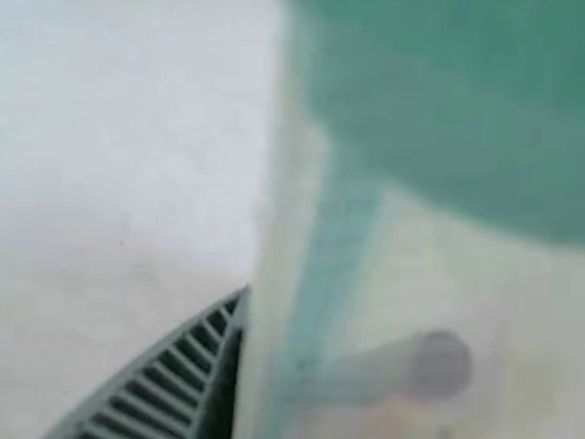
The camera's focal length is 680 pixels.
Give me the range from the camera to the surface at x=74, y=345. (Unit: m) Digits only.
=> 0.253
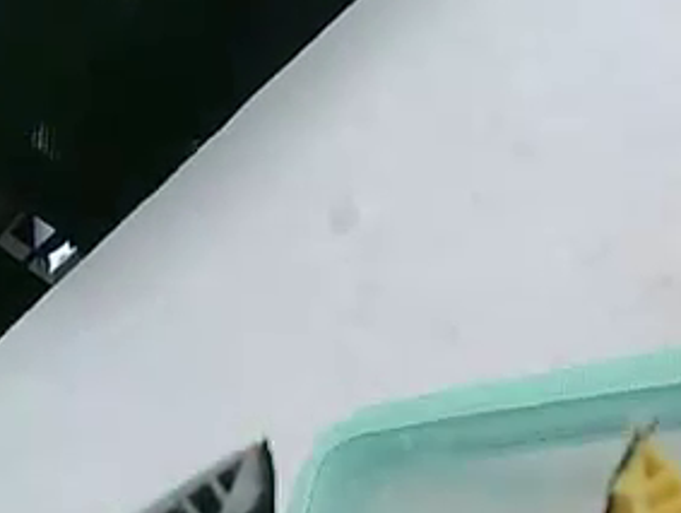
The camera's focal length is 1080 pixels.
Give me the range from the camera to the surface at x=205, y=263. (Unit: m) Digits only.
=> 0.446
